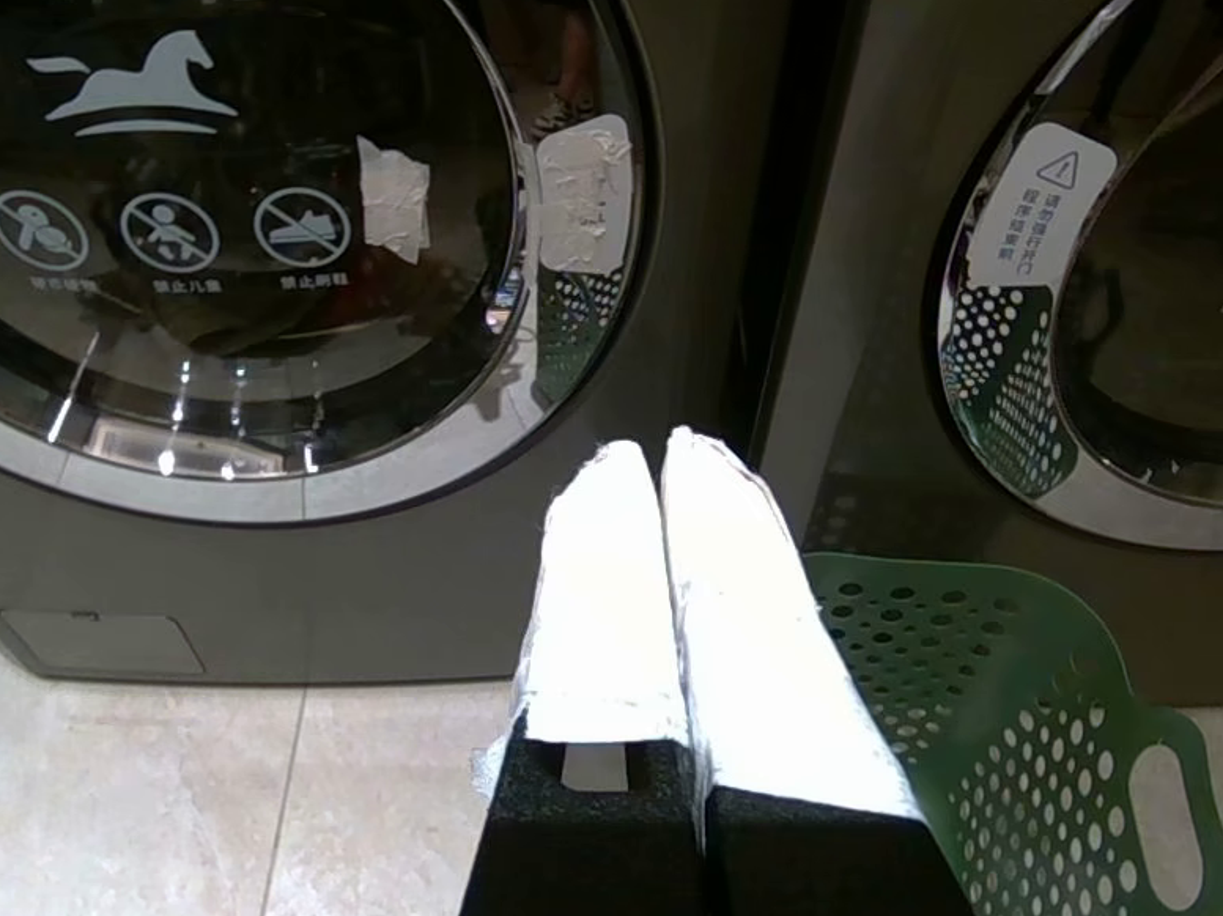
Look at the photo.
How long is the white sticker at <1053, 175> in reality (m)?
0.090 metres.
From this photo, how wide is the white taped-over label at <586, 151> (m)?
0.051 metres.
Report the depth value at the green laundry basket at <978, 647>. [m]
0.806 metres.
